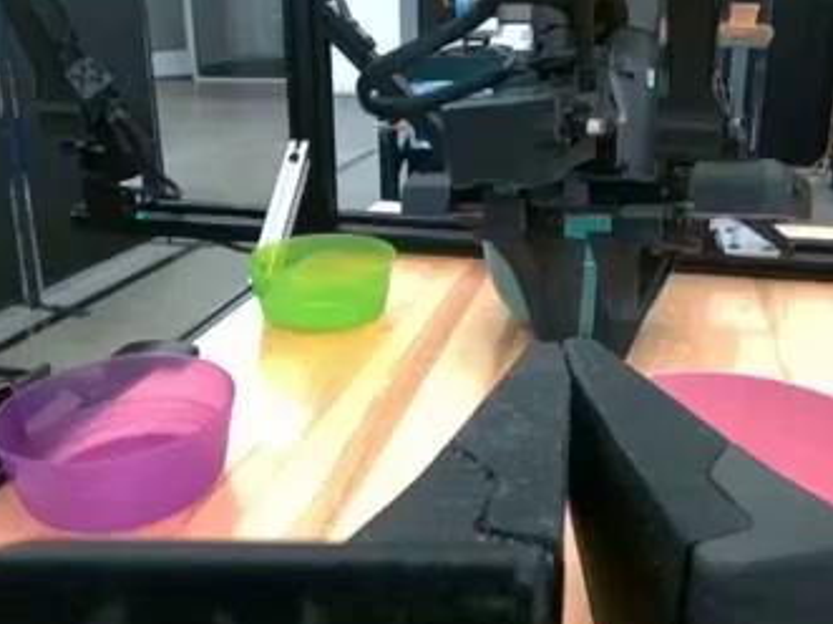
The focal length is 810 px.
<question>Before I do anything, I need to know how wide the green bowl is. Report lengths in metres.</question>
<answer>0.104 metres.</answer>
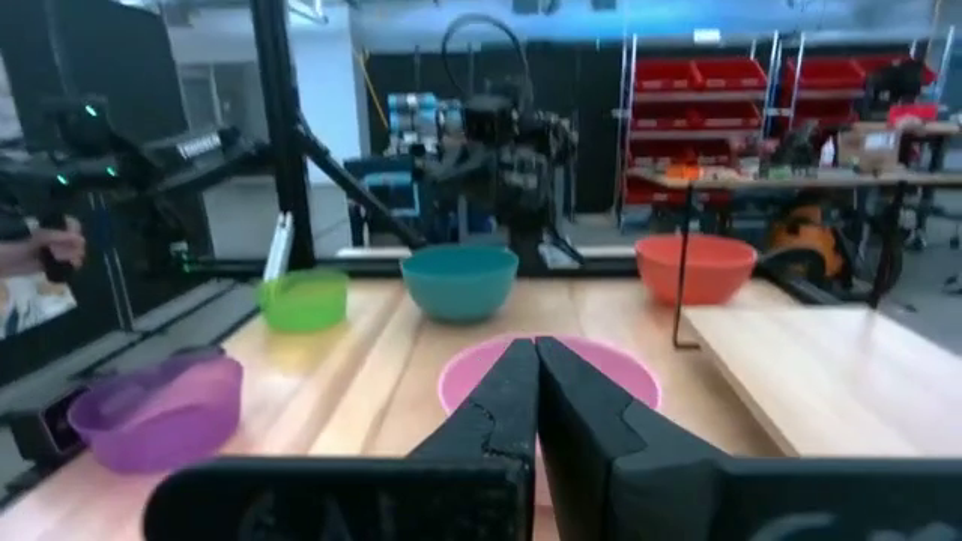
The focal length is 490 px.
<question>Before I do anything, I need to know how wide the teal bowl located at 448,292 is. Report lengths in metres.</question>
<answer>0.131 metres.</answer>
